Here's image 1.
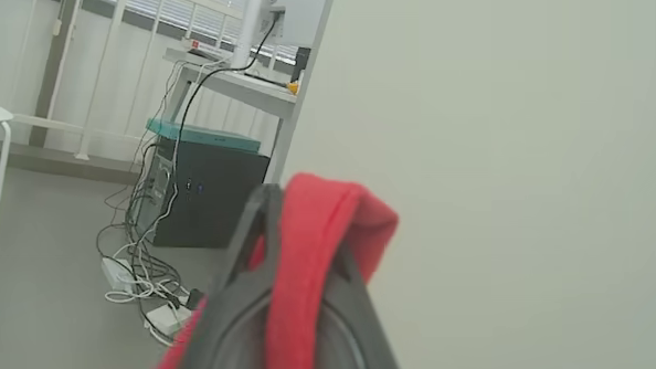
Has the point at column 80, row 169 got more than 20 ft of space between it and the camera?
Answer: No.
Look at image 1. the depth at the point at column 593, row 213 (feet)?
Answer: 2.2 ft.
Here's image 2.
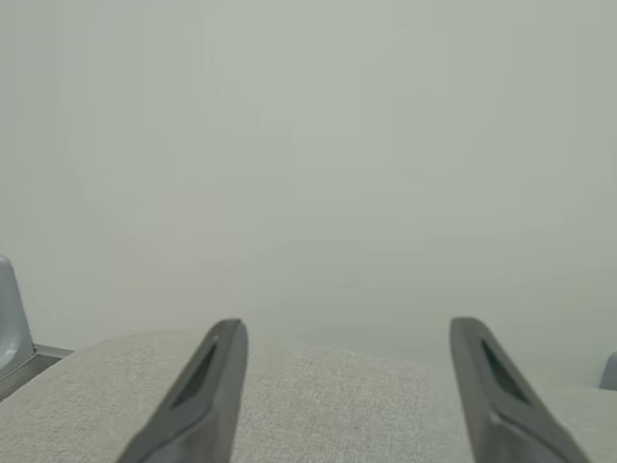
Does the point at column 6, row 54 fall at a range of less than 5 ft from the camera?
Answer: Yes.
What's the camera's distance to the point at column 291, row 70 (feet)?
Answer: 2.1 ft.
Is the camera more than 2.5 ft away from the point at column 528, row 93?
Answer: No.
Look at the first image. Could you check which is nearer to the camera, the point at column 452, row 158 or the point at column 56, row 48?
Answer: The point at column 452, row 158.
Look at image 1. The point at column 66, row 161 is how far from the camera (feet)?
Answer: 8.2 ft.
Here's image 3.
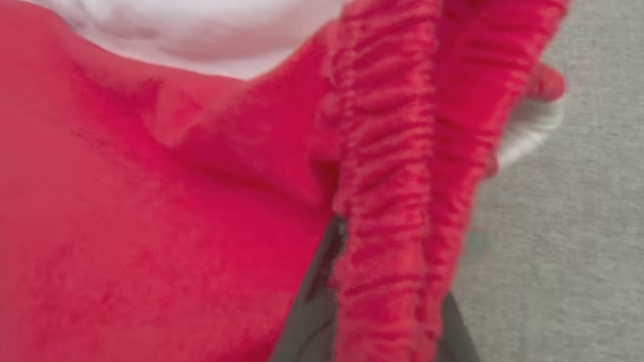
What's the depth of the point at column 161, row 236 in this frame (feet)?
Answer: 0.5 ft.
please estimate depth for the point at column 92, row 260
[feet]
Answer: 0.5 ft.
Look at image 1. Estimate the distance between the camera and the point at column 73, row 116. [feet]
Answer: 8.2 ft.
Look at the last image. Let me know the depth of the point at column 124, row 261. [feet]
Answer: 0.5 ft.
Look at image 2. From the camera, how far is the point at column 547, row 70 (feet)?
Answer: 1.9 ft.
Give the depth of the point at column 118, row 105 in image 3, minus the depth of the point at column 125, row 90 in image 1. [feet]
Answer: -7.9 ft.
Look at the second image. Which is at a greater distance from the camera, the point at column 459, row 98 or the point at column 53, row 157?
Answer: The point at column 53, row 157.
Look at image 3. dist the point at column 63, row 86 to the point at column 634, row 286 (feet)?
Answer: 0.6 ft.
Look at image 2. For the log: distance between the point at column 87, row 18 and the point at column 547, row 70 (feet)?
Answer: 1.8 ft.
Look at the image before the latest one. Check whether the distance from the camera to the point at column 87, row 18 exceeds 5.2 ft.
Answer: No.
